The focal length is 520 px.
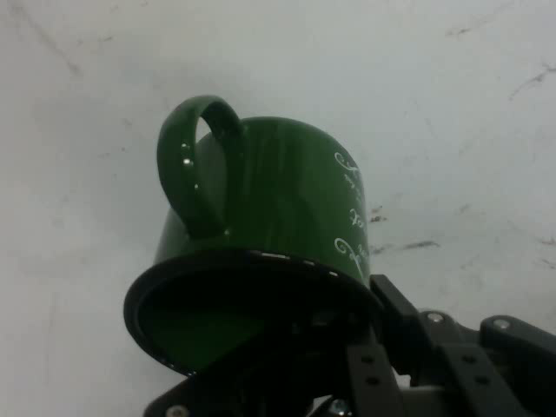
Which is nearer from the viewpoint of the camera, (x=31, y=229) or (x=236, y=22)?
(x=236, y=22)

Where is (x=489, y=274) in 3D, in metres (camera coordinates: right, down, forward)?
(0.121, 0.038, 0.304)

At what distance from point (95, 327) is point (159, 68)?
16.7 centimetres

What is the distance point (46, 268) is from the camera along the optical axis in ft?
1.099

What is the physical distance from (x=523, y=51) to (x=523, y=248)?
0.353 ft

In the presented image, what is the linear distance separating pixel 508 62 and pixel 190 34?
0.575ft

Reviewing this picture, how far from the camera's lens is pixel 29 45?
1.026ft

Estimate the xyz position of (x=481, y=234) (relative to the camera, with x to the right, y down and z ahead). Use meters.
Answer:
(0.115, 0.015, 0.301)

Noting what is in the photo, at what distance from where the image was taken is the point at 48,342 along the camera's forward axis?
1.128ft

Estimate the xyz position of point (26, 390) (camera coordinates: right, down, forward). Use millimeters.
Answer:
(-167, 121, 352)

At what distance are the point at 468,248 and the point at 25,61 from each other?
0.924 ft

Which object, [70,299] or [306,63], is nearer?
[306,63]

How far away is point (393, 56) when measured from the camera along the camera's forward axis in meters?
0.291

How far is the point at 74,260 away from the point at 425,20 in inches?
9.88

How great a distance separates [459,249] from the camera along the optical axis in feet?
0.996

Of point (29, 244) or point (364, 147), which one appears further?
point (29, 244)

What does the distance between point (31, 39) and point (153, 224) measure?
0.425 ft

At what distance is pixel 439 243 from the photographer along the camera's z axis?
0.999 ft

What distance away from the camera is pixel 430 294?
0.310 metres

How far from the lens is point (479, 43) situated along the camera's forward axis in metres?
0.284

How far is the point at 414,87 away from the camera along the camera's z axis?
29.2cm
